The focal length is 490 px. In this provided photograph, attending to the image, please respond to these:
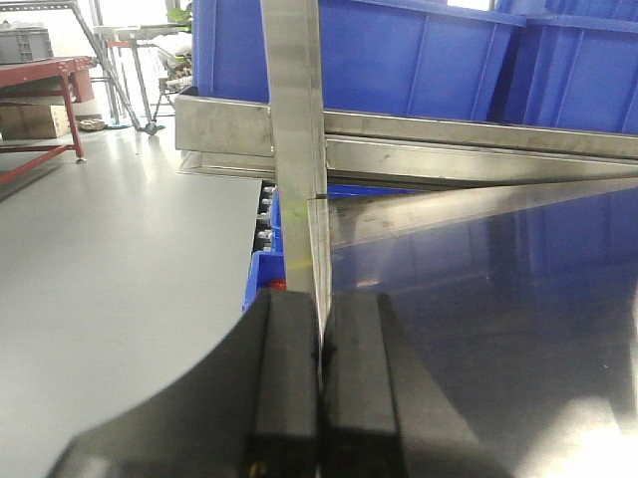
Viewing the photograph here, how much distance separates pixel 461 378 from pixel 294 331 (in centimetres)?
23.9

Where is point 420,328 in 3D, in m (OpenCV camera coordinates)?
(0.078, 0.078, 0.350)

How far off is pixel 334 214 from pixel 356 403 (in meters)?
0.484

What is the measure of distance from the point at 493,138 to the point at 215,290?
1.227m

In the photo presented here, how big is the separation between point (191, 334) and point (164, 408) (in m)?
1.470

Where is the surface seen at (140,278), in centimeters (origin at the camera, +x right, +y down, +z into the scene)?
(-61.2, 22.1, 179.3)

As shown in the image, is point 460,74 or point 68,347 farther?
point 68,347

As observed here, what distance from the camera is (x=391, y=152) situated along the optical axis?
0.604 meters

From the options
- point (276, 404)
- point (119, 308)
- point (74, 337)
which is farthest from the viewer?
point (119, 308)

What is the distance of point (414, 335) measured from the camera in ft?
1.124

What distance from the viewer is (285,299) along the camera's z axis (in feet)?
0.355

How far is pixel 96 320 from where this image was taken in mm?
1552

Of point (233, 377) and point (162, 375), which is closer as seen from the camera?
point (233, 377)

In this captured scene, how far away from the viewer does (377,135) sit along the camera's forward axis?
63.3cm

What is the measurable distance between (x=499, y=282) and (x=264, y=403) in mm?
369

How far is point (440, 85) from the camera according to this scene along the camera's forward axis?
0.708m

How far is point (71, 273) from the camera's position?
1853mm

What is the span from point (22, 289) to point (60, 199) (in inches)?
39.61

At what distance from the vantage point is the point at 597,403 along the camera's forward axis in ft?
0.925

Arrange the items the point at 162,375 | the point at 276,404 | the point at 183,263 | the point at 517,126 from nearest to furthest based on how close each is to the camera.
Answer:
the point at 276,404 < the point at 517,126 < the point at 162,375 < the point at 183,263

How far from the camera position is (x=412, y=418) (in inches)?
2.88

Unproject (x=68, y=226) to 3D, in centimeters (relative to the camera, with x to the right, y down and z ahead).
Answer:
(-111.0, 4.2, 228.9)

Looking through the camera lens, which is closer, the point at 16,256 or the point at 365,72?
the point at 365,72
